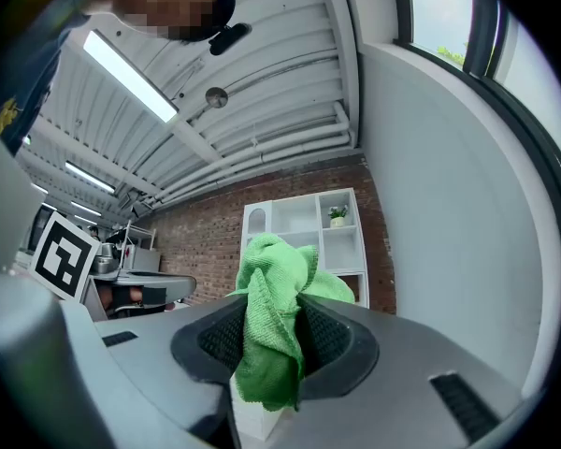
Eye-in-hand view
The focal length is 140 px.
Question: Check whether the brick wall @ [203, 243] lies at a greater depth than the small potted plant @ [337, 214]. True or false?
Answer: True.

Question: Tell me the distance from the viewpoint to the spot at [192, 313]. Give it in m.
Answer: The spot at [192, 313] sits about 0.061 m away.

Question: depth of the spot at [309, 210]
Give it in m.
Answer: 1.402 m.

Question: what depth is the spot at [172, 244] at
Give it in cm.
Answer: It's roughly 214.5 cm from the lens.

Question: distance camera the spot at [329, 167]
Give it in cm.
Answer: About 157.0 cm from the camera.

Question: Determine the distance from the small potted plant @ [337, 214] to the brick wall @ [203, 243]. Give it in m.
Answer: Approximately 1.777 m.

